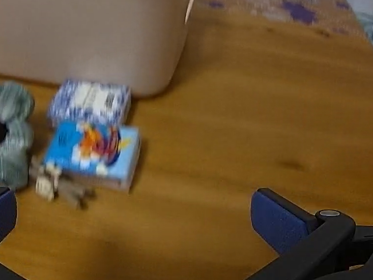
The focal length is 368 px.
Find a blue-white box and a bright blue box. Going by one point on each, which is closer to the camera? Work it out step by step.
Blue-white box: at (90, 100), depth ≈ 31.5 cm
Bright blue box: at (95, 149), depth ≈ 27.2 cm
Compare the depths: 27.2 < 31.5
Closer: bright blue box
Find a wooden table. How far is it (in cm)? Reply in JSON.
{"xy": [264, 115], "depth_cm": 33.8}
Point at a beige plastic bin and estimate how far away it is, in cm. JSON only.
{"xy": [62, 6], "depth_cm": 28.2}
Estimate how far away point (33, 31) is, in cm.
30.8
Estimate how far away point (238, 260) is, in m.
0.23
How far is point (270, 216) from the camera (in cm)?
11.6
